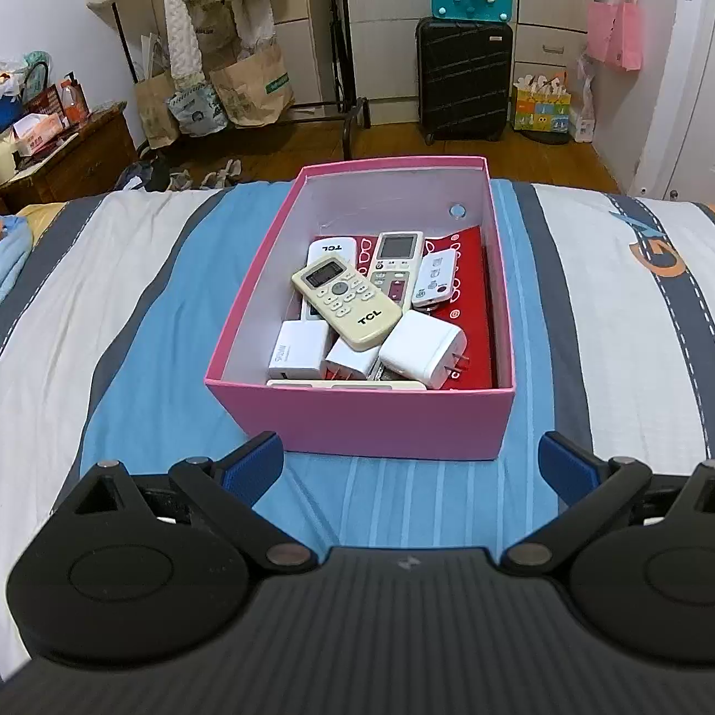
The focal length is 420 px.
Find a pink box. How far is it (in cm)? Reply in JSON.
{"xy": [368, 197], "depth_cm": 45.9}
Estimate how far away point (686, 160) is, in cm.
112.9
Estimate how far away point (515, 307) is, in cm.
41.6
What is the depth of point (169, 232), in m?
0.561
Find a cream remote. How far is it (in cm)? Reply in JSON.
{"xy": [353, 306], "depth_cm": 37.8}
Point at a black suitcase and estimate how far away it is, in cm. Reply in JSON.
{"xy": [463, 58], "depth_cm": 127.5}
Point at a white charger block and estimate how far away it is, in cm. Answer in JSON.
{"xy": [423, 346], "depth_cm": 33.5}
